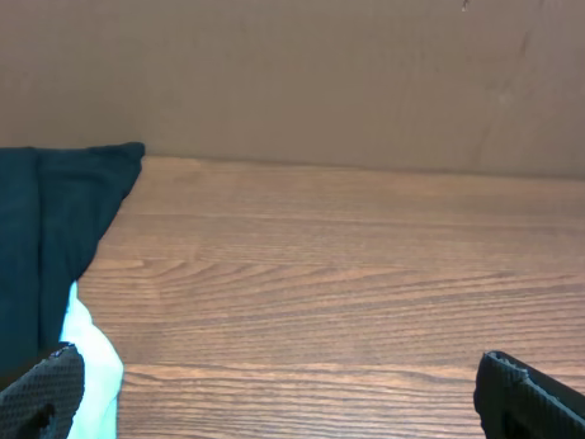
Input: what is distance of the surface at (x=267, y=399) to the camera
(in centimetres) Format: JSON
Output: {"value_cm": 28}
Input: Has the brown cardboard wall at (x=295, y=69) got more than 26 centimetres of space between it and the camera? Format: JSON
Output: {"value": true}
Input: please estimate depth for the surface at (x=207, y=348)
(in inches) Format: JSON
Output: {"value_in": 12}
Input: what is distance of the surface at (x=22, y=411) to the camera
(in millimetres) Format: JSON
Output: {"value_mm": 72}
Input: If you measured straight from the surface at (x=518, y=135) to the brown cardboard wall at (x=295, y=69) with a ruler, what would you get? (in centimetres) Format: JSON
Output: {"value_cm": 36}
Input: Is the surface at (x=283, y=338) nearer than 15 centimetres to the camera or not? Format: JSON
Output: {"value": false}
